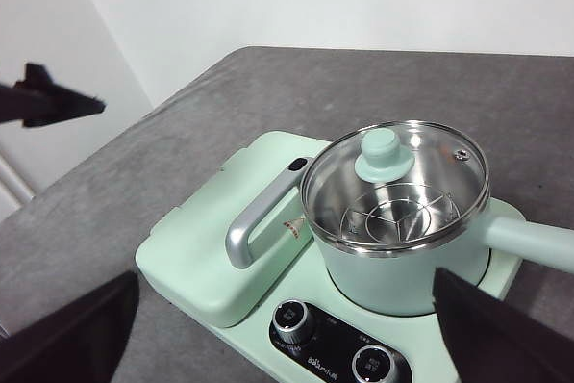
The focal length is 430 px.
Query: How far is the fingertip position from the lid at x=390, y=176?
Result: About 24.0 centimetres.
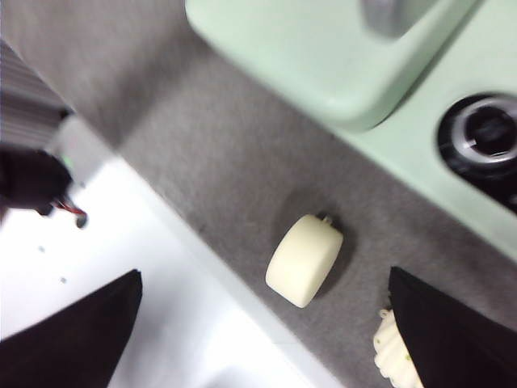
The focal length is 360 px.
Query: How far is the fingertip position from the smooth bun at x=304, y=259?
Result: About 12.7 centimetres.
